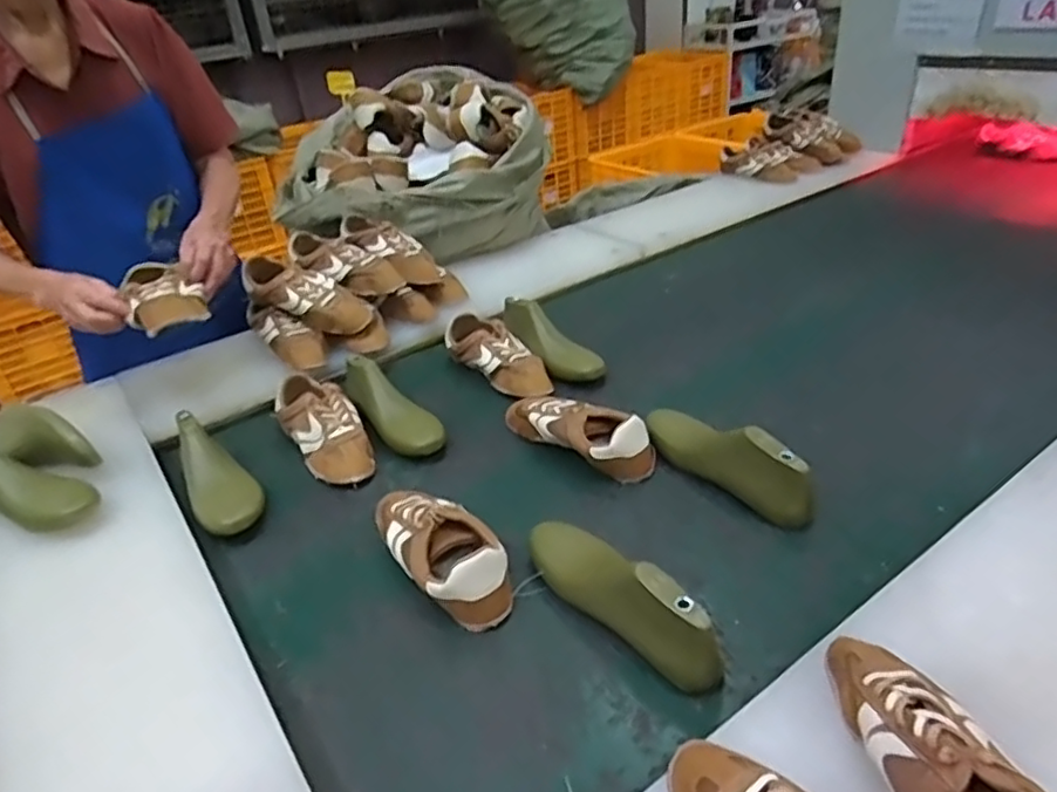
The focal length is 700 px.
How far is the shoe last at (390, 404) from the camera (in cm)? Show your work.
Edge pixels: (346, 363), (441, 449)
Actual span: about 19.2 cm
Apparent span = sqrt((441 - 346)^2 + (449 - 363)^2) = 128 px
Distance = focal length * actual span / apparent span = 700 * 19.2 / 128 = 105.0 cm
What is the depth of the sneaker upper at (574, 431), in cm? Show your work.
Edge pixels: (511, 403), (654, 469)
Actual span: about 21.6 cm
Apparent span = sqrt((654 - 511)^2 + (469 - 403)^2) = 157 px
Distance = focal length * actual span / apparent span = 700 * 21.6 / 157 = 96.3 cm
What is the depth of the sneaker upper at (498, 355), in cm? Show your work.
Edge pixels: (451, 321), (550, 394)
Actual span: about 20.4 cm
Apparent span = sqrt((550 - 451)^2 + (394 - 321)^2) = 123 px
Distance = focal length * actual span / apparent span = 700 * 20.4 / 123 = 116.1 cm
